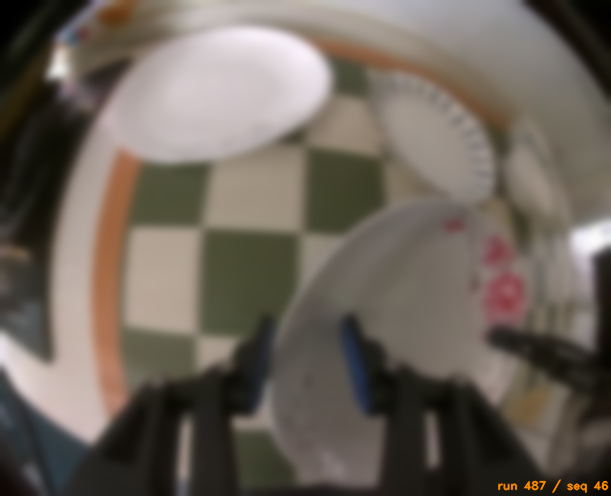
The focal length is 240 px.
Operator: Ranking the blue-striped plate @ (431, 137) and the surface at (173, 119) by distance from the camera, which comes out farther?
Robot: blue-striped plate @ (431, 137)
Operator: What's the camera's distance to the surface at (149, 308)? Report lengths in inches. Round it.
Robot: 6
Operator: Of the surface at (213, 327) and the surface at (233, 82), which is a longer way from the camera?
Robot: surface at (233, 82)
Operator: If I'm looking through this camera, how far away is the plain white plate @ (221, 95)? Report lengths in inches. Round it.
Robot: 8
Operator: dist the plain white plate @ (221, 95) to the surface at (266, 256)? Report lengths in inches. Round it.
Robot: 7
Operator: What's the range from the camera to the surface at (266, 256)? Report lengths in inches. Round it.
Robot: 7
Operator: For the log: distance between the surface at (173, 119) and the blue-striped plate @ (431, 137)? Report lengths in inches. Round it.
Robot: 12
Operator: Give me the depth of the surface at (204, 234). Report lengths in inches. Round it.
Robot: 7
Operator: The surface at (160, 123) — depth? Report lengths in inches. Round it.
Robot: 7
